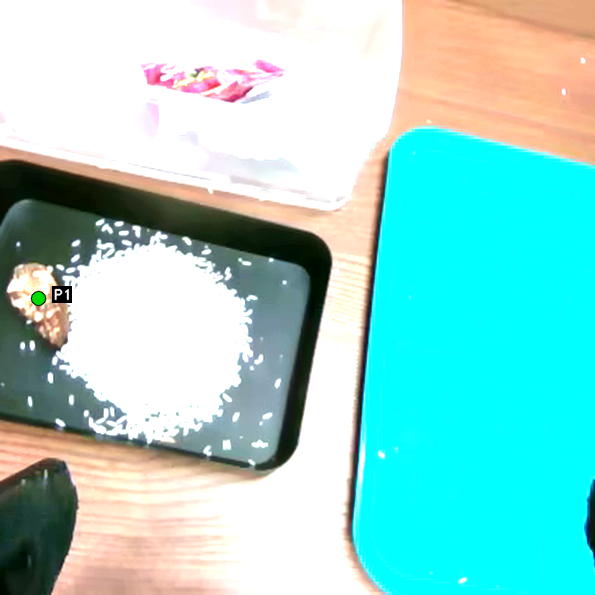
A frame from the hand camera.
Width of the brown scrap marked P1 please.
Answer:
~0.030 metres
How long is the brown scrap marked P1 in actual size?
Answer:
~0.060 metres
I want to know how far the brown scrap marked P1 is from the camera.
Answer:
~0.377 metres
